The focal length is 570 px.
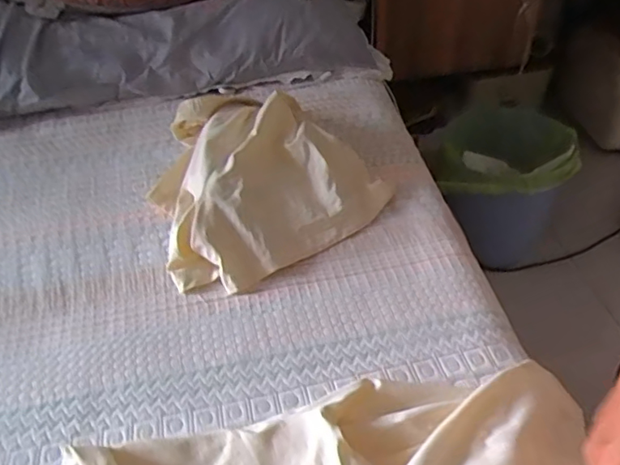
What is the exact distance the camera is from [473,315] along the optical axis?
54.4 cm

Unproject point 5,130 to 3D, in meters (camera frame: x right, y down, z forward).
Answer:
(-0.424, -0.142, 0.789)

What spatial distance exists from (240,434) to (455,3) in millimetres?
946

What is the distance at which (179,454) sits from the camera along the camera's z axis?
43.7 centimetres

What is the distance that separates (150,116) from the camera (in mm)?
810

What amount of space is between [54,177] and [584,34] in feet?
4.313

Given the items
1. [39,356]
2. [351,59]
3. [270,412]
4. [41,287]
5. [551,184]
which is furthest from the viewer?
[551,184]

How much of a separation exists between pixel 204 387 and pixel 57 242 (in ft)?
0.875

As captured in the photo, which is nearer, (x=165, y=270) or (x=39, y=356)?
(x=39, y=356)

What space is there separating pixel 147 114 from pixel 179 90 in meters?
0.058

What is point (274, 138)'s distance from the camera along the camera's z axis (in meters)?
0.673

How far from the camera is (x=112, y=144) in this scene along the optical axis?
758mm

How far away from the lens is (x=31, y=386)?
1.636ft

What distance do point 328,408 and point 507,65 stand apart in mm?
1015

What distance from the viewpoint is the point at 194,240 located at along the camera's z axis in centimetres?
57.3

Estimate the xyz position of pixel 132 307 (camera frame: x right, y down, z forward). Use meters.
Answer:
(-0.176, 0.074, 0.562)

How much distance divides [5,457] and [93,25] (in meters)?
0.589

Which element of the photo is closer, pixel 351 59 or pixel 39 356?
pixel 39 356

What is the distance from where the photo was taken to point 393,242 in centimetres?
62.1

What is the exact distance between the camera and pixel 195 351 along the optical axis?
1.711ft

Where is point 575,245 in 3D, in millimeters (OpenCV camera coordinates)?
(657, 33, 1403)

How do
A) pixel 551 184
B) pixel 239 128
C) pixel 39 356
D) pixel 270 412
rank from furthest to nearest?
pixel 551 184 → pixel 239 128 → pixel 39 356 → pixel 270 412

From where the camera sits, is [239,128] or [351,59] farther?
[351,59]
